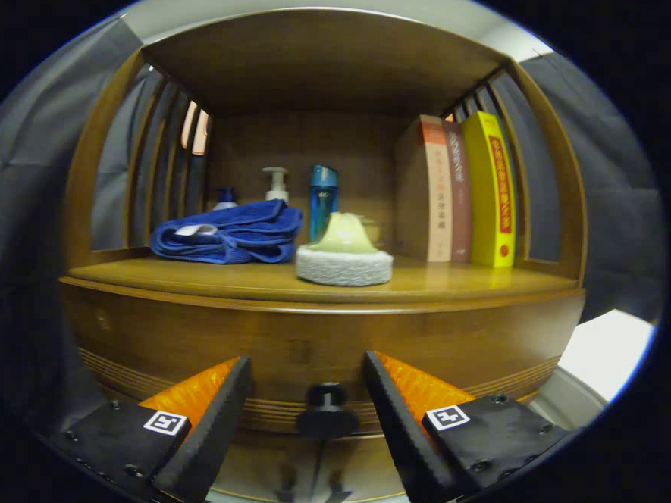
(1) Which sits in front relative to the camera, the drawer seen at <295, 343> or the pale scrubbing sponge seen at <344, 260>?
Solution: Looks like the drawer.
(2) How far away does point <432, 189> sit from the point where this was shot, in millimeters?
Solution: Maybe 358 mm.
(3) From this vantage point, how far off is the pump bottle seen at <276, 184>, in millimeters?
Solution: 480 mm from the camera.
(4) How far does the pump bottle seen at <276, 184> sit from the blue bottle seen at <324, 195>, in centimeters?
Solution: Straight line: 10 cm.
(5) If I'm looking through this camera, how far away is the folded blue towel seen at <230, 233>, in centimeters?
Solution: Looks like 26 cm.
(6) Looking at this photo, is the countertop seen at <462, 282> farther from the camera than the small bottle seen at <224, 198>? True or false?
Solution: False.
